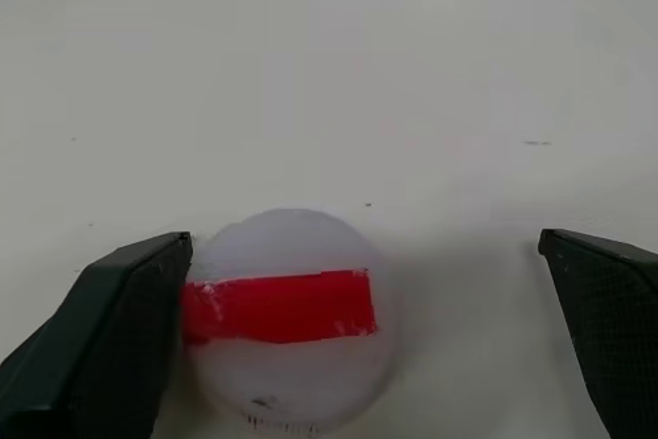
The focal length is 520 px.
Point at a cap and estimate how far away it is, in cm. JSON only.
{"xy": [283, 320], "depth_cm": 8.2}
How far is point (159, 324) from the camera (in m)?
0.078
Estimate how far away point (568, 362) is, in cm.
9.5
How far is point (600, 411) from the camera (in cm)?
8.1
